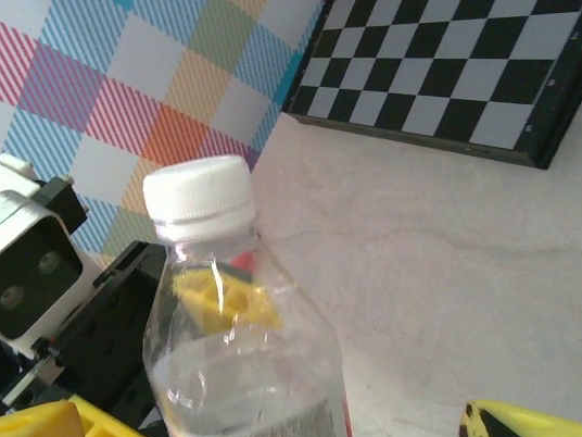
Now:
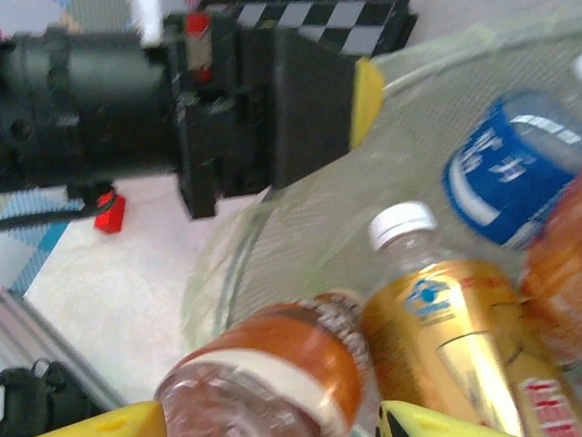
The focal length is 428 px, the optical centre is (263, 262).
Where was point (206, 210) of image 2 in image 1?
moved
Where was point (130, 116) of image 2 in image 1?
out of view
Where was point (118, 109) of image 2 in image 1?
out of view
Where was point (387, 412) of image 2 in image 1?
on the gripper
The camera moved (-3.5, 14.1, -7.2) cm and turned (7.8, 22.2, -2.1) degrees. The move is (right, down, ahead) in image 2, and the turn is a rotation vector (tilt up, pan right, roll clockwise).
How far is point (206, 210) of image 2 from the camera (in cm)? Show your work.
Match in image 1: it moved, so can't triangulate
Depth by eye ≈ 15.2 cm
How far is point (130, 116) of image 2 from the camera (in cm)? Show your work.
Match in image 1: out of view, so can't triangulate
Depth by eye ≈ 14.9 cm
